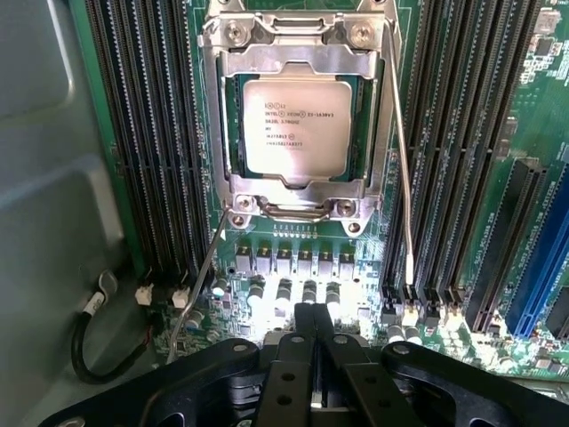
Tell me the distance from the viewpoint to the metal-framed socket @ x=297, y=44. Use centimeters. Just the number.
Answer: 12.9
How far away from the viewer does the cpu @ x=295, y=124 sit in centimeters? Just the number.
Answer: 14.1
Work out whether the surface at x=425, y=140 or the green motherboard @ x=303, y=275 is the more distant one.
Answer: green motherboard @ x=303, y=275
